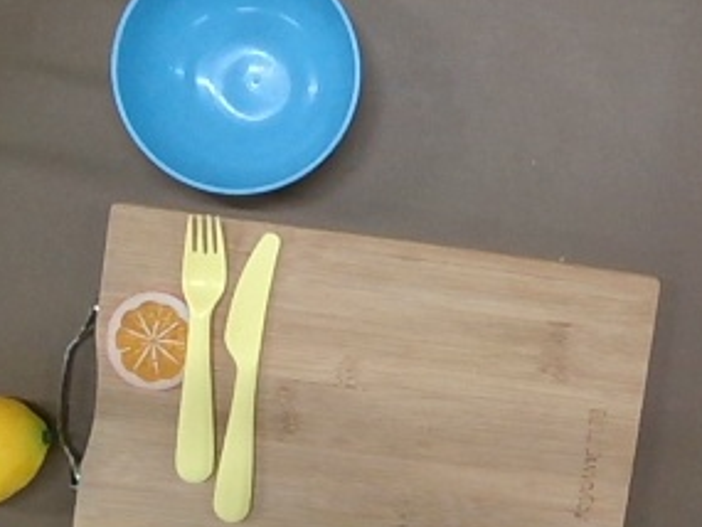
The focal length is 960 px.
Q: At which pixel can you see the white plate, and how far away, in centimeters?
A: This image doesn't seem to have a white plate in it.
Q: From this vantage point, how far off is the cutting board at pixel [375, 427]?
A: The camera is 57.7 cm from the cutting board at pixel [375, 427].
